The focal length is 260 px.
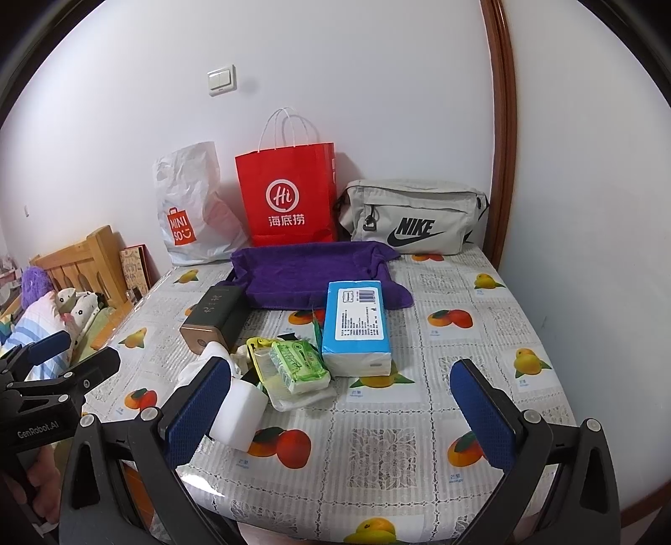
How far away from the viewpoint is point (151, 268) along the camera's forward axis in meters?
0.876

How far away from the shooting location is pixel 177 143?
616mm

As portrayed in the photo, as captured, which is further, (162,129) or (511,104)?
(162,129)

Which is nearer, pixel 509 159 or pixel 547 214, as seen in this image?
pixel 547 214

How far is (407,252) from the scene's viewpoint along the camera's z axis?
0.630m

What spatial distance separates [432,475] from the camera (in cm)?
21.9

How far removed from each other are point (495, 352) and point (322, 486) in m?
0.321

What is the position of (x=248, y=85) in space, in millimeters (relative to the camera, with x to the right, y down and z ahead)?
(-260, -564, 534)

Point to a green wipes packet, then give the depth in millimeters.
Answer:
(299, 363), 298 millimeters

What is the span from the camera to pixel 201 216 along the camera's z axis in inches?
21.66

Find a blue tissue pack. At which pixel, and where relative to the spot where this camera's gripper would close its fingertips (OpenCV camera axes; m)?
(357, 323), offset (0.021, 0.016, 0.227)

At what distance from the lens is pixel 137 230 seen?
2.572 feet

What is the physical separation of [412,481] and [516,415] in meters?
0.233

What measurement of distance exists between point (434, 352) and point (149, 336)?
1.779 ft

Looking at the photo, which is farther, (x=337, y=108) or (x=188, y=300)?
(x=337, y=108)

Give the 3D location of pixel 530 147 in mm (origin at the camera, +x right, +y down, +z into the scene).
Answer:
(499, -363, 472)

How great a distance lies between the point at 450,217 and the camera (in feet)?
1.908

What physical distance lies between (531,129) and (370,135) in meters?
0.453

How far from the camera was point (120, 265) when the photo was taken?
2.650 feet

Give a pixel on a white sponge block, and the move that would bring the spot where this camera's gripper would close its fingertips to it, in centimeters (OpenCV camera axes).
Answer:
[238,413], offset (-11.7, 10.8, 12.0)

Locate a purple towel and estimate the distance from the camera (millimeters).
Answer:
(310, 273), 579 millimeters
